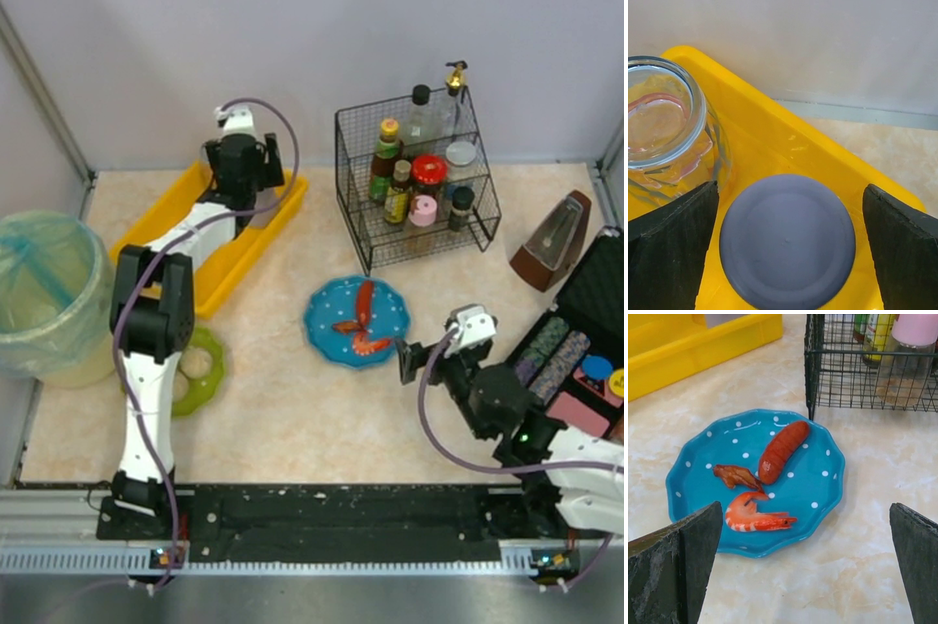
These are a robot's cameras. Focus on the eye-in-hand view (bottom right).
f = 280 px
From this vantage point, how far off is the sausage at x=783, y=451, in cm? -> 32
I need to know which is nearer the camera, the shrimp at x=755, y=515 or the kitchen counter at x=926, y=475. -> shrimp
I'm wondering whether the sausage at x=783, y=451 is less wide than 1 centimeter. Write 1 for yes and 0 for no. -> 0
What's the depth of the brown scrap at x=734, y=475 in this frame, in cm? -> 30
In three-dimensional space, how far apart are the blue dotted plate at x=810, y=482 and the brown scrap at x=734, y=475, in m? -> 0.08
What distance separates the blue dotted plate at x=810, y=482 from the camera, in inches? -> 12
